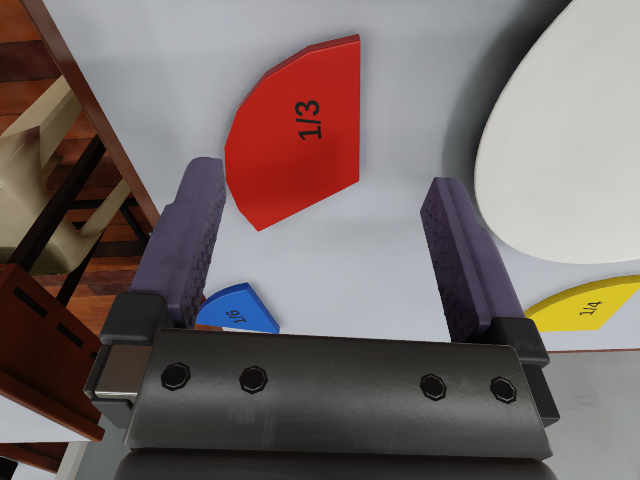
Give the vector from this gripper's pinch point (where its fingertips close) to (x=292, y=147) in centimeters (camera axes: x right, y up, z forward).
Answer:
(-1.7, 2.9, 6.4)

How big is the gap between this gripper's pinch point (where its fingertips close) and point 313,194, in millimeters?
89

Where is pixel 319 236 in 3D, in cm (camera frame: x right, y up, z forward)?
(0.0, 0.2, 25.7)

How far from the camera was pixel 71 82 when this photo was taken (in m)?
0.177

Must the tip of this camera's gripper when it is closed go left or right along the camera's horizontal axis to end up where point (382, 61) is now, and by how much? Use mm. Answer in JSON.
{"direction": "right", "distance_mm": 25}

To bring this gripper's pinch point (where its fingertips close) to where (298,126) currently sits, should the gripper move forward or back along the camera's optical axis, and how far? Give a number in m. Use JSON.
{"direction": "forward", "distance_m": 0.055}

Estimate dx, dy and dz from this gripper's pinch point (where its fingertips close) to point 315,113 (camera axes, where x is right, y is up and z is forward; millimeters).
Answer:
(-5, 42, 50)

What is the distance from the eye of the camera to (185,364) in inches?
2.55

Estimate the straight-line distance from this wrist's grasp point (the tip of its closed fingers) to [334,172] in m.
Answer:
0.079

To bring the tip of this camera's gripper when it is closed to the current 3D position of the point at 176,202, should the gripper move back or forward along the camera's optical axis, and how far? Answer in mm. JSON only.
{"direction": "back", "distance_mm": 25}

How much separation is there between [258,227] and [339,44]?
11.9 cm

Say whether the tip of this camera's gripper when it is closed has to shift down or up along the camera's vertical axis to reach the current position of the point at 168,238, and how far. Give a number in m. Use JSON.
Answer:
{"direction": "down", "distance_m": 0.018}

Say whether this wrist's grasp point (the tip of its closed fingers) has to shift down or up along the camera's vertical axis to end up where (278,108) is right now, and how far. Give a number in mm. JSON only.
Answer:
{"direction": "up", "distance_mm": 43}

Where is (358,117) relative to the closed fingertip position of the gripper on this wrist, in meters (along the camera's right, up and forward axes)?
(0.016, 0.040, 0.052)

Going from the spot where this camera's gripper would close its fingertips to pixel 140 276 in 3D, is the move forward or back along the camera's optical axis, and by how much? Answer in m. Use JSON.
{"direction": "back", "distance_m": 0.042}

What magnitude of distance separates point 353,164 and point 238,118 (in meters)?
0.063

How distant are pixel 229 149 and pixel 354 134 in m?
0.064

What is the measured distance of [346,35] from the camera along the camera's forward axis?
0.527ft

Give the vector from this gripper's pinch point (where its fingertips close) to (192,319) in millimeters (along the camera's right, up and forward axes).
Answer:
(-34, -38, -36)

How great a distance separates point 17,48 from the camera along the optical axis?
34.82 inches
